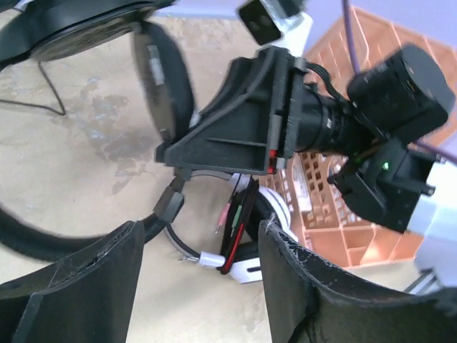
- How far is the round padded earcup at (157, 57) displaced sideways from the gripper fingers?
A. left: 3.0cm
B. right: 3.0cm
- A
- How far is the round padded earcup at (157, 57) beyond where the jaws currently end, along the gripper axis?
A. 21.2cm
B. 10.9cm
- B
